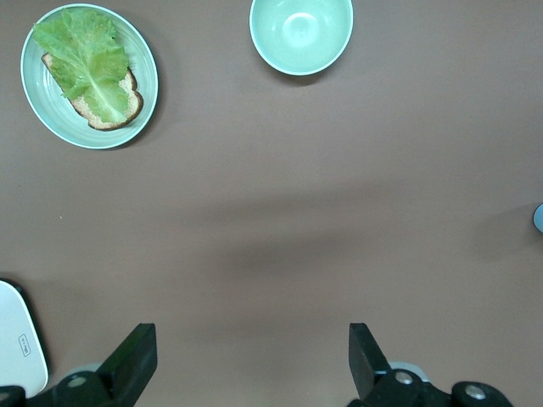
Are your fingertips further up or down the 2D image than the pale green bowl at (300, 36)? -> down
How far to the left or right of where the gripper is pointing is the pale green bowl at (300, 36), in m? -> right: 0.048m
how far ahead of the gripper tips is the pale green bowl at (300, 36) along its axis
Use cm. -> 33.0cm
